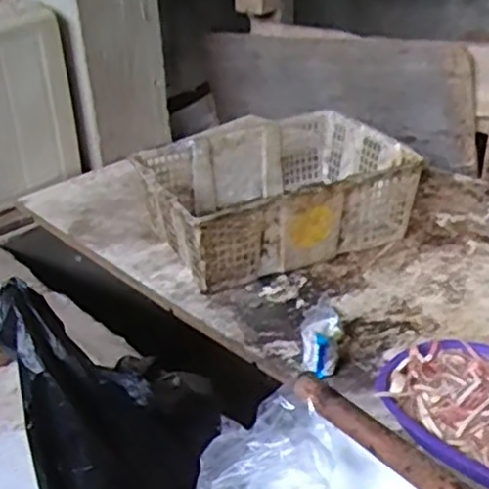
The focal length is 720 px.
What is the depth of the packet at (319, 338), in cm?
108.0
